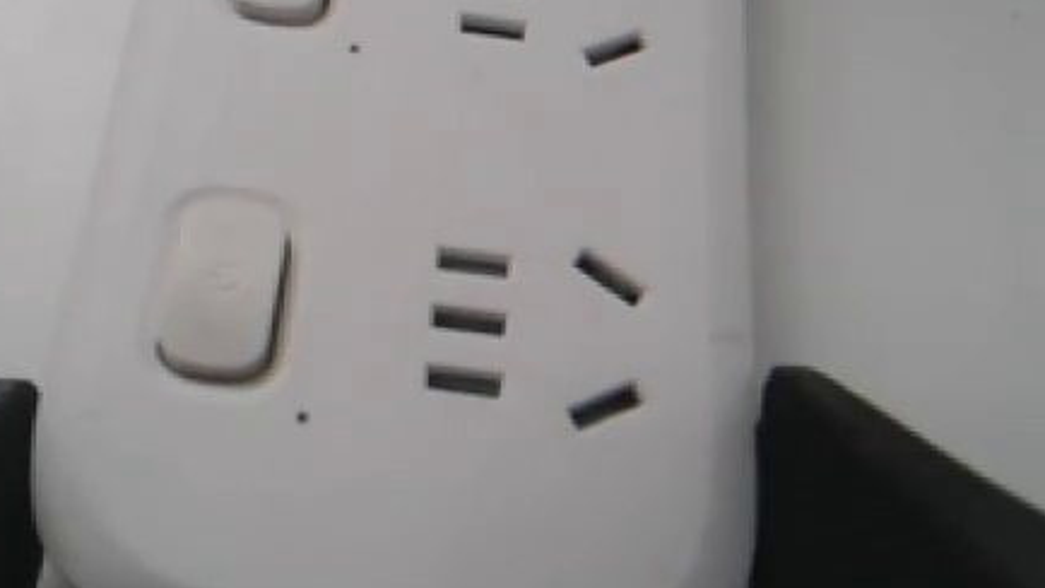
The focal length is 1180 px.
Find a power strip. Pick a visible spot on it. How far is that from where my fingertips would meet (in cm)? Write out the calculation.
Where the fingertips would meet: at (402, 507), depth ≈ 12.0 cm
Power strip: at (398, 415), depth ≈ 11.2 cm
Forward = object depth − fingertip depth = 11.2 − 12.0 = -0.8 cm
Right of the fingertips ≈ 0.0 cm
Down from the fingertips ≈ -1.1 cm
Distance = √(forward² + right² + down²) = √((-0.8)² + 0.0² + (-1.1)²) = 1.4 cm
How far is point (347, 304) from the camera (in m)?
0.12
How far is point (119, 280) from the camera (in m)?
0.12
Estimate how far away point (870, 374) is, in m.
0.15
